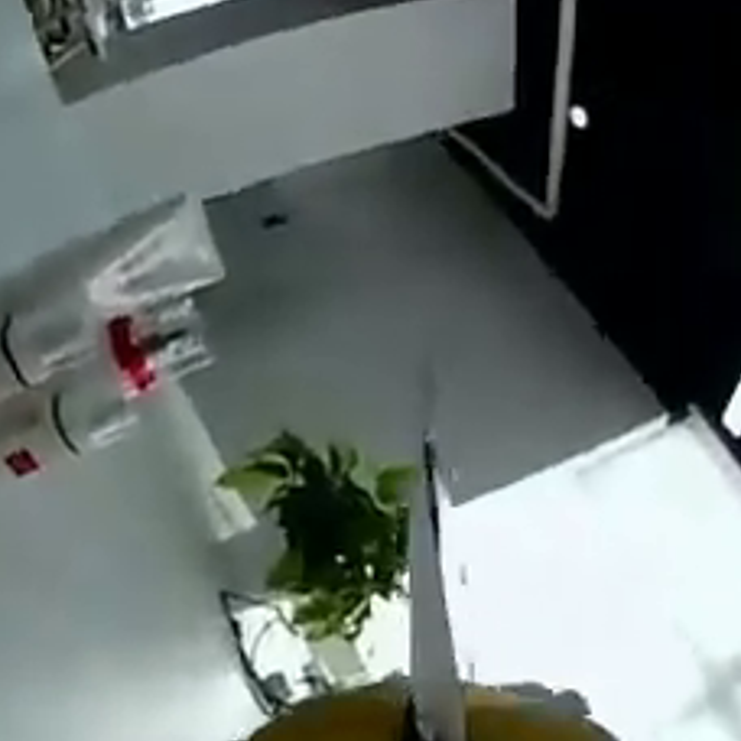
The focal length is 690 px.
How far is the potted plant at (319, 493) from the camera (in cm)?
120.0
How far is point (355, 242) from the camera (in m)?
3.480
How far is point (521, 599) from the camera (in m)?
2.468
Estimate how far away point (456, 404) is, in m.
2.960
